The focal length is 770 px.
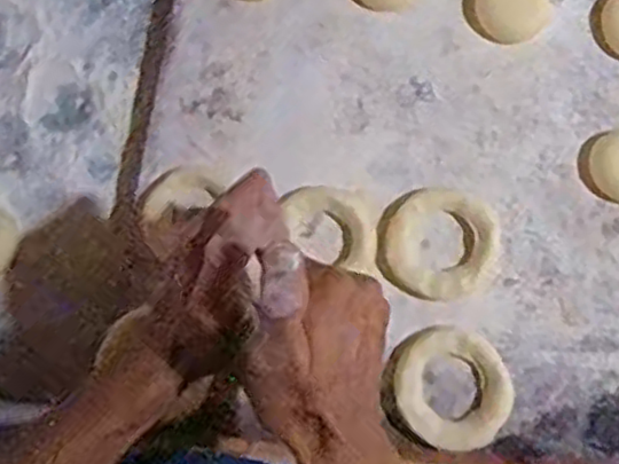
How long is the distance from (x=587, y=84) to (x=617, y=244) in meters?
0.120

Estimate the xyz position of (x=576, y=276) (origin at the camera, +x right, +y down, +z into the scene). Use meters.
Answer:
(0.187, 0.031, 0.528)

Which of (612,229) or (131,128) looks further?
(131,128)

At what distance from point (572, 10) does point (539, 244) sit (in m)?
0.182

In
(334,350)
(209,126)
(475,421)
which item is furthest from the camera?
(209,126)

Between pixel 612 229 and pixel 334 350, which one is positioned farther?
pixel 612 229

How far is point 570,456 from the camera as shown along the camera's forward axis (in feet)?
1.695

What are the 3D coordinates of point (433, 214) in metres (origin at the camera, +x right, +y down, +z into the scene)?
(0.088, -0.013, 0.536)

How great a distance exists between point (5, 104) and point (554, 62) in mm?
422

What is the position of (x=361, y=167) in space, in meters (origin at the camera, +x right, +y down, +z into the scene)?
(0.038, -0.047, 0.547)

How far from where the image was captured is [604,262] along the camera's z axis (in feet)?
1.734

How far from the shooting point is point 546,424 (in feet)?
1.694

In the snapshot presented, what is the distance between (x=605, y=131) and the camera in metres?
0.537

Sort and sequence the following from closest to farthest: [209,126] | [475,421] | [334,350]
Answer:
[334,350] → [475,421] → [209,126]

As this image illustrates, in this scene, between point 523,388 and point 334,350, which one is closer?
point 334,350

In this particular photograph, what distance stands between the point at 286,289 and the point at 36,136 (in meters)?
0.337

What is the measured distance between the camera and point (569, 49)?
55.1 cm

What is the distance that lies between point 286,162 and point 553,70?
0.209 m

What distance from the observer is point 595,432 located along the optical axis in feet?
1.685

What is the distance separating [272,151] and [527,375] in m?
0.235

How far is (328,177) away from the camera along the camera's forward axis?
1.788ft

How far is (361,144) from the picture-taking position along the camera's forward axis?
550mm

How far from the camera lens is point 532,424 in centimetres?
51.6
